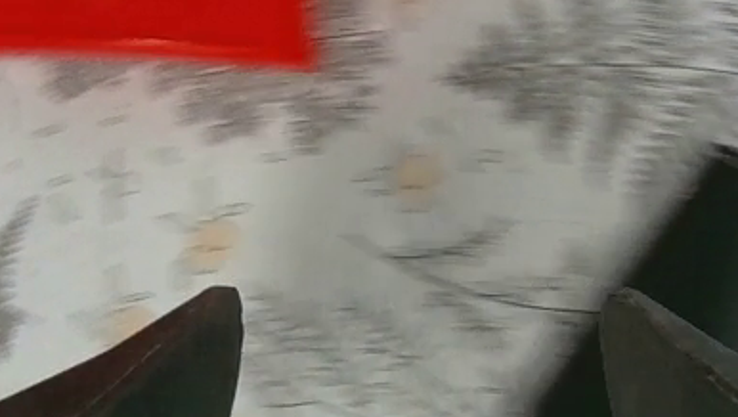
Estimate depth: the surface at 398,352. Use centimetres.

23.2

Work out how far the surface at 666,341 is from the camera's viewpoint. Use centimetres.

11.0

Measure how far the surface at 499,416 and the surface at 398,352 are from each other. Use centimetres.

3.3

